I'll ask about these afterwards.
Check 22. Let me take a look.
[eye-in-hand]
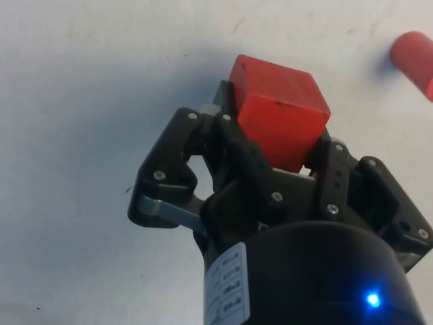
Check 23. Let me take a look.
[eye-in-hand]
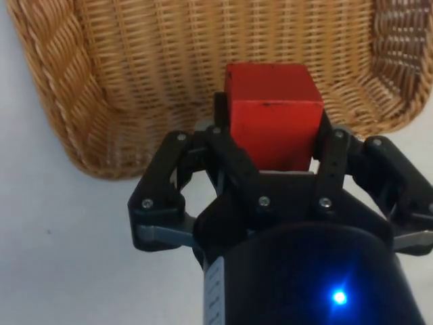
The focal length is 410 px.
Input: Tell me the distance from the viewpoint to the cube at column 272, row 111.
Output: About 7.4in
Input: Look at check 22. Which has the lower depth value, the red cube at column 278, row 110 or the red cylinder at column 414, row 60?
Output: The red cube
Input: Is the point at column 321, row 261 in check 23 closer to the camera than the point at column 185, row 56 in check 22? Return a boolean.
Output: True
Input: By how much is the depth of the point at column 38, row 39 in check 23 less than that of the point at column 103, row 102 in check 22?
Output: 2.1in
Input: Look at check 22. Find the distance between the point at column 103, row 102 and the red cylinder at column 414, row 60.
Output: About 9.0in
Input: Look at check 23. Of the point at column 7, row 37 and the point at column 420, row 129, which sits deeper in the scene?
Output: The point at column 420, row 129
